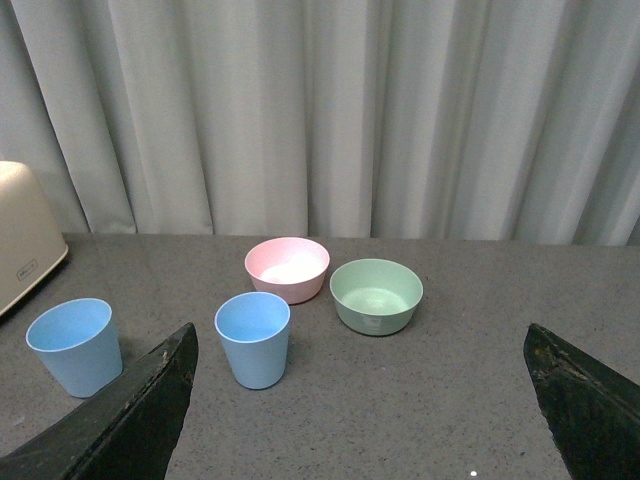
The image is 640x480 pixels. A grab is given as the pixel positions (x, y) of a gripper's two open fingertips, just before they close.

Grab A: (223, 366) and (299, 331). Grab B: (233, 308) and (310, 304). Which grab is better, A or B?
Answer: A

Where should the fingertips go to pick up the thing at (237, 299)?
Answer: [[211, 342], [297, 329]]

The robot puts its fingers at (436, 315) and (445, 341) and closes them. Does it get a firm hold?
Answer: No

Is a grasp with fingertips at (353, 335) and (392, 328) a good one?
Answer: No

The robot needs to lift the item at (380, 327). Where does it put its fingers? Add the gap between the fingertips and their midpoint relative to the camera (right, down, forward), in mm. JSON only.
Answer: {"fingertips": [[334, 308], [392, 341]], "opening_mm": 89, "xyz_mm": [51, 98, 493]}

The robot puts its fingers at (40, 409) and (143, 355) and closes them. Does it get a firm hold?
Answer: No

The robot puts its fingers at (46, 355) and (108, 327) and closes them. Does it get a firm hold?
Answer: No

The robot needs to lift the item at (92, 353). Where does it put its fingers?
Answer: [[27, 361], [124, 321]]

